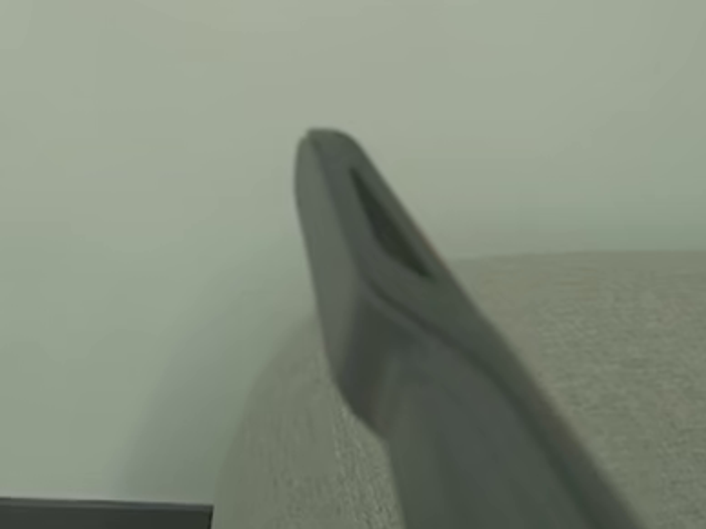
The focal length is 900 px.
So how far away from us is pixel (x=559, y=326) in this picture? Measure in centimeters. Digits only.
36.1
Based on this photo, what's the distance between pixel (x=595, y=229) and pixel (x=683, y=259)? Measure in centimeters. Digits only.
11.4
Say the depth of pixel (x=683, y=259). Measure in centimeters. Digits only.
42.6
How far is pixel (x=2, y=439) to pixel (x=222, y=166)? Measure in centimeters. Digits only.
24.3
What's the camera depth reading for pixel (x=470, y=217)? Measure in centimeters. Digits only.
52.1
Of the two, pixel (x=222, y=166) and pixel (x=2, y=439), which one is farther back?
pixel (x=2, y=439)
